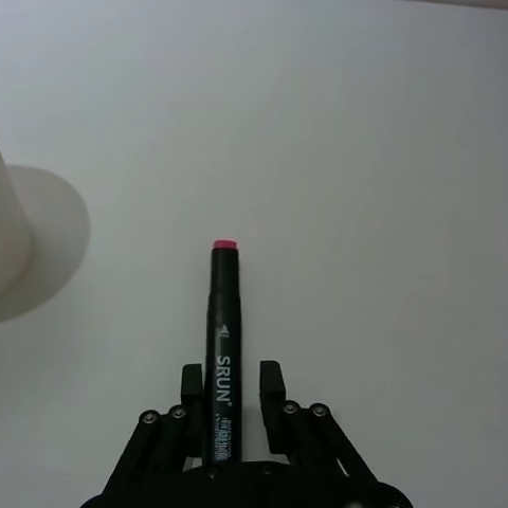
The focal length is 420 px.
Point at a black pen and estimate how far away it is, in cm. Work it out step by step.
Pixel: (223, 319)
Opposite edges: (205, 354), (240, 354)
Apparent span = 240 - 205 = 35 px
Physical span ≈ 1.4 cm
Distance from the camera = focal length · physical span / apparent span = 420 · 1.4 / 35 = 16.8 cm
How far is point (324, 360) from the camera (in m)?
0.212
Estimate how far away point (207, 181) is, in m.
0.256
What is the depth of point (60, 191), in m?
0.246
